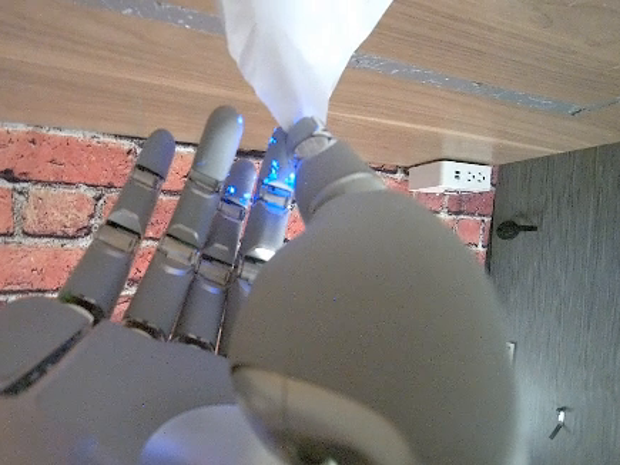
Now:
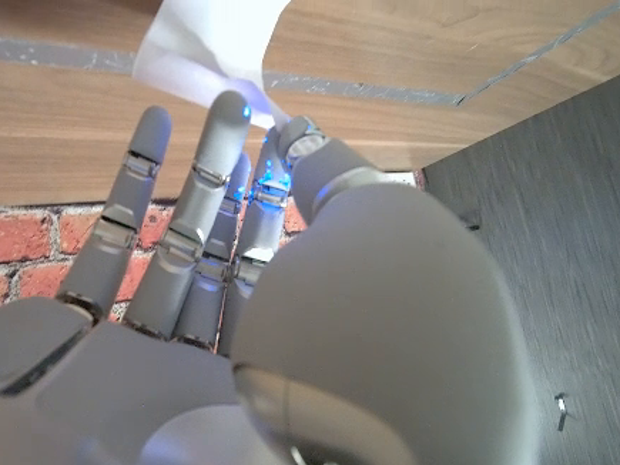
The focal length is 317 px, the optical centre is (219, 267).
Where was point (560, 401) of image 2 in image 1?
[561, 413]
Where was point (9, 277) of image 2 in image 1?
[95, 200]
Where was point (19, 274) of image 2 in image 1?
[104, 199]
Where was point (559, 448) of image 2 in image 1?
[544, 453]
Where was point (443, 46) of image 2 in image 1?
[585, 62]
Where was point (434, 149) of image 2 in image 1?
[523, 149]
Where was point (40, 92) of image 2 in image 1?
[180, 50]
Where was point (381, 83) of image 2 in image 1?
[501, 85]
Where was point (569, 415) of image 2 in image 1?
[565, 427]
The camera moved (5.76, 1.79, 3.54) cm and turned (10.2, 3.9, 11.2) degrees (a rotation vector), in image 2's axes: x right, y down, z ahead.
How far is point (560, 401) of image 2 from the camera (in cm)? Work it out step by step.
Same point in image 1: (561, 413)
Lens distortion: small, but non-square pixels can throw off triangulation
Depth: about 141.7 cm
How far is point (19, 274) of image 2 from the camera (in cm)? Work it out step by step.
Same point in image 1: (104, 199)
Lens distortion: small
With the camera's turn undone = (104, 199) rotated by (-10.2, -3.9, -11.2) degrees = (75, 281)
Parallax in x = 75 - 19 = 56 px
Pixels from centre = 75 - 219 = -144 px
Depth = (focal length * move right - pixels from centre * move ahead) / parallax = (317 * 5.76 - (-144) * 3.54) / 56 = (1825.92 - (-509.76)) / 56 = 2335.68 / 56 = 41.7 cm
